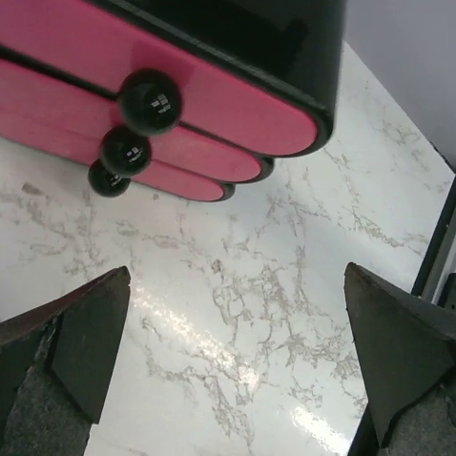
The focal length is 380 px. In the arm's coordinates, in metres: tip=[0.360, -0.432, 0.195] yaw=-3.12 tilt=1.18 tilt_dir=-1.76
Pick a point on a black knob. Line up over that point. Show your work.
Black knob: pixel (151, 97)
Where the gripper would land: (138, 301)
Error right in the image ~ -0.034 m, ignoring height (the point only appears right of the landing spot because of the viewpoint)
Error up in the image ~ 0.080 m
Image right, in the arm's axes = (cos(yaw), sin(yaw)) = (cos(-3.12), sin(-3.12)) = (-1.000, -0.022)
Image up, in the arm's axes = (-sin(yaw), cos(yaw)) = (0.022, -1.000)
Move = error right * image right + error up * image up = -0.034 * (-1.000, -0.022) + 0.080 * (0.022, -1.000) = (0.036, -0.079) m
New position = tip + move = (0.360, -0.432) + (0.036, -0.079) = (0.396, -0.511) m
Length of the move = sqrt(0.036**2 + (-0.079)**2) = 0.087 m
Already lined up (within 0.02 m)? 0.087 >= 0.02, so no
